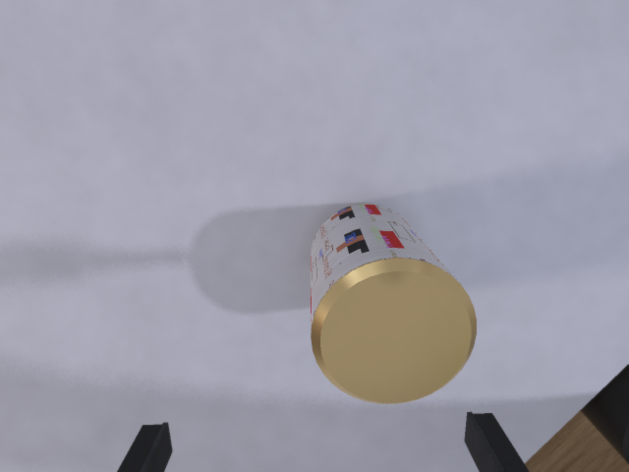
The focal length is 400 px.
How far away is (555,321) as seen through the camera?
0.296 metres

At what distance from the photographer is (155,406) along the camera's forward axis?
316 millimetres

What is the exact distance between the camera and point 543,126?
253 millimetres

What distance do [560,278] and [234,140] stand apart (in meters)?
0.248

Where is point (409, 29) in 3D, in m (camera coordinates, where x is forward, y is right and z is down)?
(0.235, 0.056, -0.122)

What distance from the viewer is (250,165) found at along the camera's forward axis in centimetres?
25.9

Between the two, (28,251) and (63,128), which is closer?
(63,128)

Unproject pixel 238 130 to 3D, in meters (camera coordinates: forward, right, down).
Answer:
(0.252, -0.048, -0.067)

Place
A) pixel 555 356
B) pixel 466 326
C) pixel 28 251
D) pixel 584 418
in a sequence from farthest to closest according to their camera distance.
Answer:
pixel 584 418
pixel 555 356
pixel 28 251
pixel 466 326

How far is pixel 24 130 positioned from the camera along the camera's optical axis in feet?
0.822

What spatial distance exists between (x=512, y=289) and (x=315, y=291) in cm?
17.3

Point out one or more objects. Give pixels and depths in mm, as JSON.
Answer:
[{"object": "can", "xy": [385, 309], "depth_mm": 168}]

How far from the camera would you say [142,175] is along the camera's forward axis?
260 mm

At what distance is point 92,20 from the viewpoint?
0.761ft

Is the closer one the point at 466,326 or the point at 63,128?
the point at 466,326

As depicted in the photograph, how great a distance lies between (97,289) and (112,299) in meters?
0.012

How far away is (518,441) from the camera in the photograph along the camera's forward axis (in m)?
0.330

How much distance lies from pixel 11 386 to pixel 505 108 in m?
0.412
